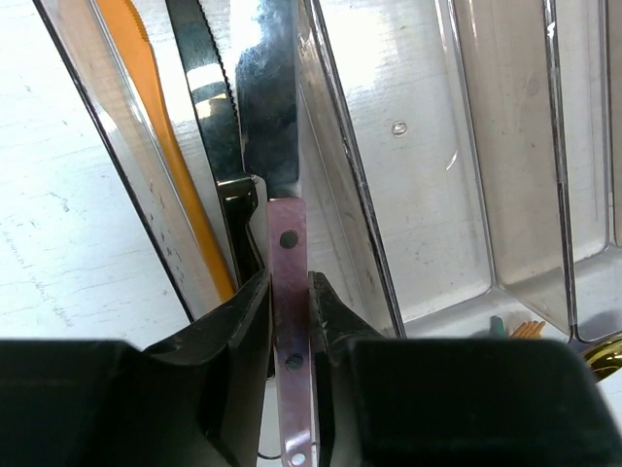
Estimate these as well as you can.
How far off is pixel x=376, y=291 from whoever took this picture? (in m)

approximately 0.219 m

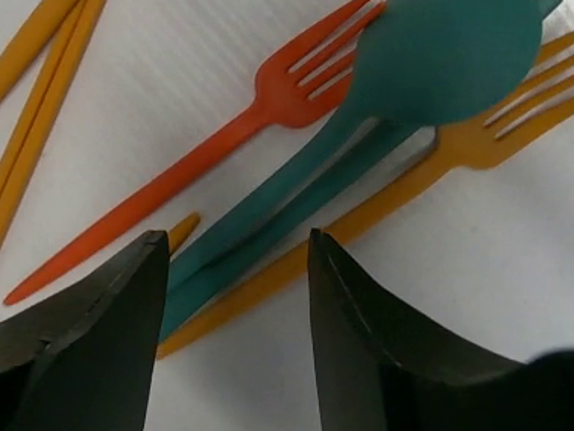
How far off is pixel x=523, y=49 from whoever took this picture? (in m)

approximately 0.133 m

